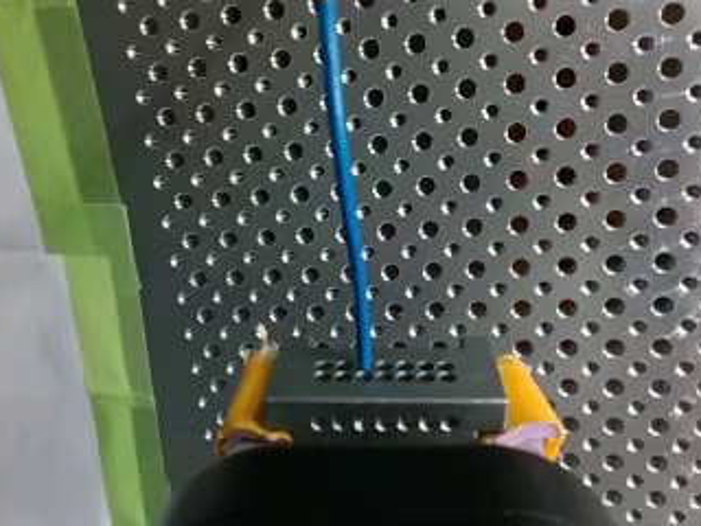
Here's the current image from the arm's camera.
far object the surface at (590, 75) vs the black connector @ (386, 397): The surface at (590, 75).
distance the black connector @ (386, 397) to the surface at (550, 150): 0.201m.
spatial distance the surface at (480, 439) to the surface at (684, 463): 0.247m.
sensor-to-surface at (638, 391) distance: 0.301m.
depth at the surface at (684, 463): 0.307m.
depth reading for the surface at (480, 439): 0.111m.
